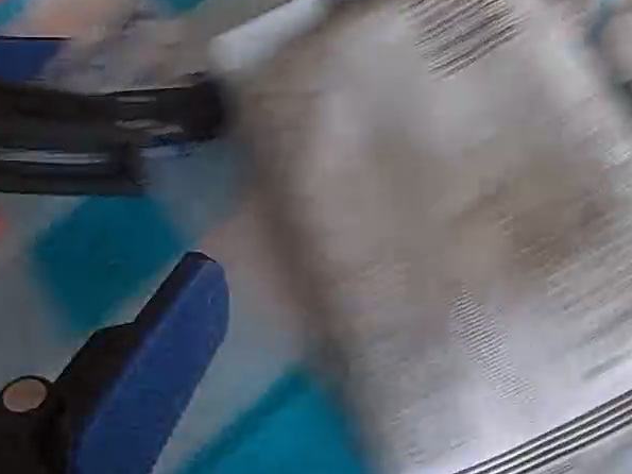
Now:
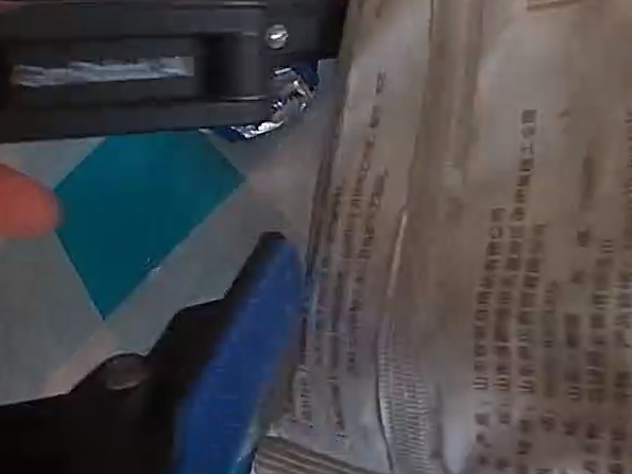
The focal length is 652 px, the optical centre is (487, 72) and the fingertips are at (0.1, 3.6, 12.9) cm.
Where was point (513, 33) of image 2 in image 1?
[390, 144]
